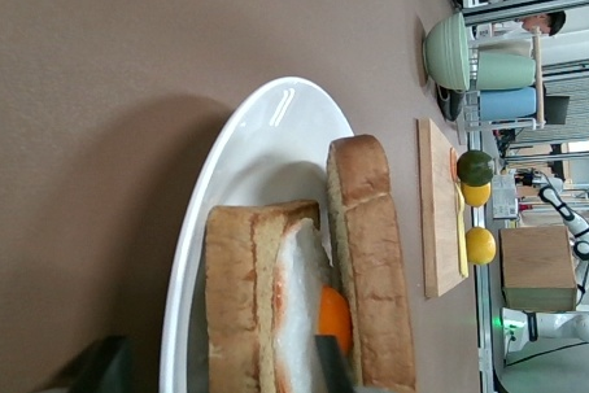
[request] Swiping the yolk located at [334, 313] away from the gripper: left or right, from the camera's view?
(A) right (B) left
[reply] (A) right
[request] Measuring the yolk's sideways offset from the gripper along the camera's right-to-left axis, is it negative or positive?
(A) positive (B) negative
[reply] (B) negative
